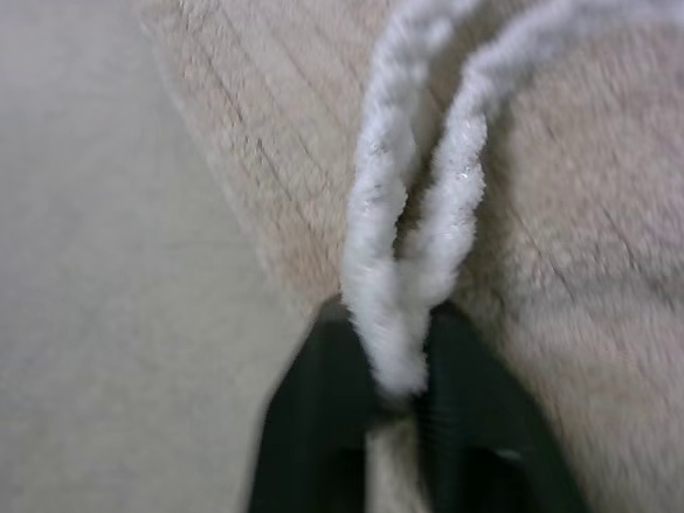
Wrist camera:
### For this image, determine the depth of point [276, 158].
Roughly 11.3 centimeters

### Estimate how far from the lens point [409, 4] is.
Roughly 9.2 centimeters

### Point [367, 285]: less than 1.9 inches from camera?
No

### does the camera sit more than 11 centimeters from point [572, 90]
No

